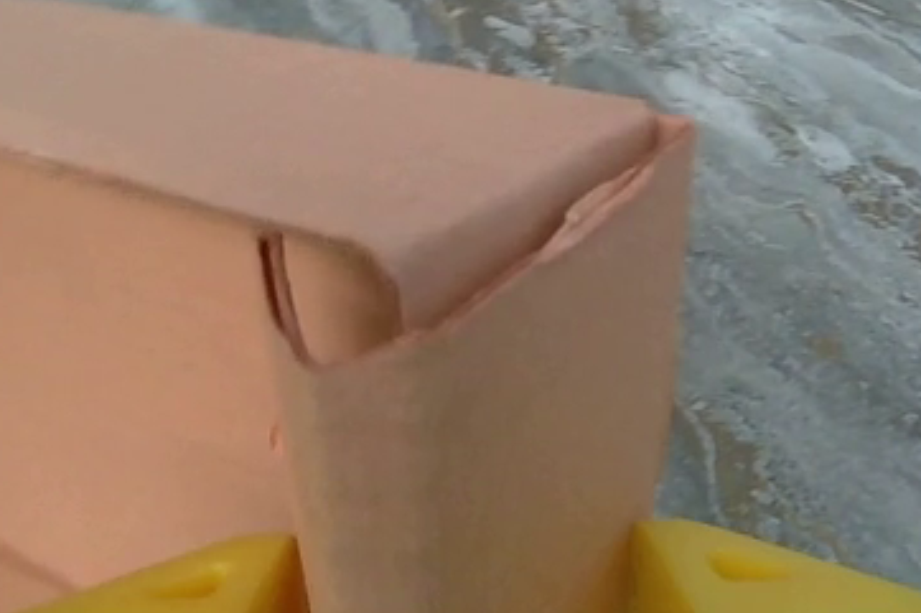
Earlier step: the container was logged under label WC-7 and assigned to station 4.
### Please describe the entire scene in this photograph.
The corner of a pinkish-tan cardboard box fills much of the view, with its folded edges and a small gap visible. Two yellow gripper fingers appear at the bottom, one on each side of the corner panel. Behind the box is a grey and white surface with a streaked, marbled pattern.

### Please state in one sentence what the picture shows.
The picture shows a close view of a folded cardboard corner positioned between two yellow gripper fingers, above a marbled grey surface.

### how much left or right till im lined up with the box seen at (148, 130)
left: 1.0 inches

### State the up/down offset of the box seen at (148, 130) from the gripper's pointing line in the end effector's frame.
up: 1.7 inches

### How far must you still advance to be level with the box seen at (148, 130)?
0.2 inches

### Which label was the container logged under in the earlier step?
The container was logged under label WC-7.

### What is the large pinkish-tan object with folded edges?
A cardboard box

